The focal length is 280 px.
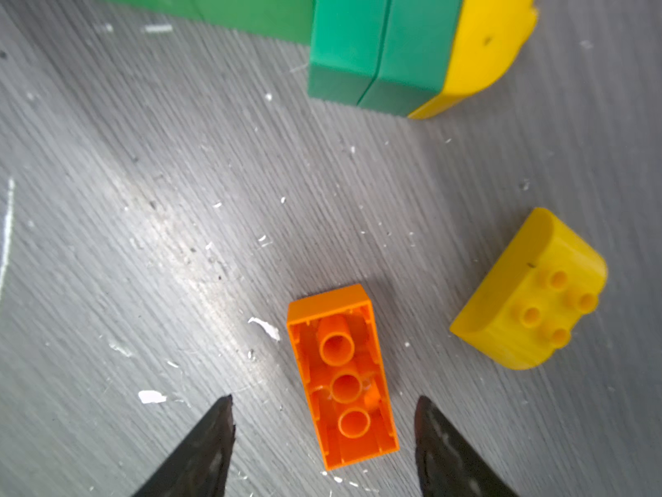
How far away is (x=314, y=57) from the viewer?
0.233ft

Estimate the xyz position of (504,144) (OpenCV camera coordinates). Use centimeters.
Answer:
(7.0, -3.9, 11.3)

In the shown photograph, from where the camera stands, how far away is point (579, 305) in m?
0.105

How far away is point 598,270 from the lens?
10.7cm

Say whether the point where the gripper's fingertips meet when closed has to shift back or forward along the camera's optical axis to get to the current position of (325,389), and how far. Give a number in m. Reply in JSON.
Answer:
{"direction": "forward", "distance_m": 0.018}

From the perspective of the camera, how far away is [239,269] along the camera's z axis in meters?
0.113

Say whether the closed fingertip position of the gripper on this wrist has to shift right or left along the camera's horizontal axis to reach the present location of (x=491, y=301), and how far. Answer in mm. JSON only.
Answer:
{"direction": "right", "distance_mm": 65}

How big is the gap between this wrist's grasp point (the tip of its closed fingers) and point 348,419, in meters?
0.022

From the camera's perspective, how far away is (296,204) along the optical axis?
11.0 centimetres

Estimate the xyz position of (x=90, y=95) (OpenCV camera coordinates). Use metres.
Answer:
(-0.084, -0.050, 0.097)

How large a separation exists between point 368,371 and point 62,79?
0.475 ft

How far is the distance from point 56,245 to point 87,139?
4.0 cm

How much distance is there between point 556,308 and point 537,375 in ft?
0.168

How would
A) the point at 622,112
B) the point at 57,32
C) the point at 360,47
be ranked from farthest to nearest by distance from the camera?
the point at 622,112 > the point at 57,32 > the point at 360,47

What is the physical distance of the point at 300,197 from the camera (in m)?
0.110

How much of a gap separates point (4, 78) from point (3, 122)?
13 mm

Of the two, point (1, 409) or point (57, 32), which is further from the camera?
point (1, 409)

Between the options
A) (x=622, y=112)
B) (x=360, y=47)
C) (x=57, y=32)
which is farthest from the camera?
(x=622, y=112)

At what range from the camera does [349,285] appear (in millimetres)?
119

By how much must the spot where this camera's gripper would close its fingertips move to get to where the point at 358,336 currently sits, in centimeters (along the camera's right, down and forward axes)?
(1.1, -1.9, 1.5)

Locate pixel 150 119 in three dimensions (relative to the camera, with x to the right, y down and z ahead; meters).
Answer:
(-0.065, -0.043, 0.100)

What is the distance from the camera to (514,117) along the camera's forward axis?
0.366 feet

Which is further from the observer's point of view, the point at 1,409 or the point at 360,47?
the point at 1,409

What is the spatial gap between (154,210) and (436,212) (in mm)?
112

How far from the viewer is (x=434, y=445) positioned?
79mm

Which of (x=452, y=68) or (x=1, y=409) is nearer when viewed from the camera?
(x=452, y=68)

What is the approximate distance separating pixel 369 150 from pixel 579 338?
0.435 ft
